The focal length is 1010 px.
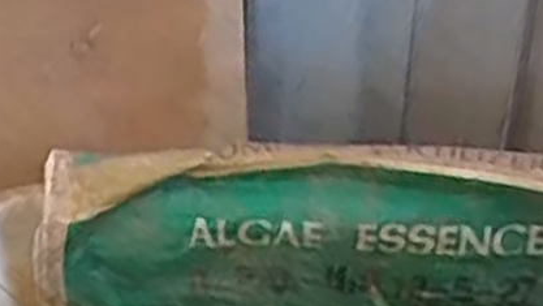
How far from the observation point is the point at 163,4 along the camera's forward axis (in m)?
1.20

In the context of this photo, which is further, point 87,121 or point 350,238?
point 87,121

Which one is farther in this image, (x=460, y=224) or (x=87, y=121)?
(x=87, y=121)

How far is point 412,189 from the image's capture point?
86.6 cm

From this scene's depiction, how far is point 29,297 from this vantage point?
0.89 m

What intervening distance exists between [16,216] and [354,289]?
0.31 meters

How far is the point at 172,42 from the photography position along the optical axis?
1.21 meters

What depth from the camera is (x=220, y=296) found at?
92.0cm

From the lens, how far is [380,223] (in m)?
0.87

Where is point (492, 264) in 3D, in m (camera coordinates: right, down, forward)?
(0.193, 0.098, 0.896)

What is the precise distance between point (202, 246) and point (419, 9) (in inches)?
24.24

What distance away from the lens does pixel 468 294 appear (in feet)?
3.00

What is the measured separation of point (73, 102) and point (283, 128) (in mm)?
356

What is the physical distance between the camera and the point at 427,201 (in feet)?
2.83

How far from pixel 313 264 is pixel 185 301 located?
0.402 feet

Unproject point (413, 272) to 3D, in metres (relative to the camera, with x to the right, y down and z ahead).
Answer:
(0.126, 0.107, 0.907)

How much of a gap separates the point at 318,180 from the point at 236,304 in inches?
5.73

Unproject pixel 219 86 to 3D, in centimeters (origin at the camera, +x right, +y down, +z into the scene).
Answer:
(-6.5, -8.2, 124.8)

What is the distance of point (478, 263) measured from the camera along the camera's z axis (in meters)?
0.90

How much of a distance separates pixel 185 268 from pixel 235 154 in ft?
0.39
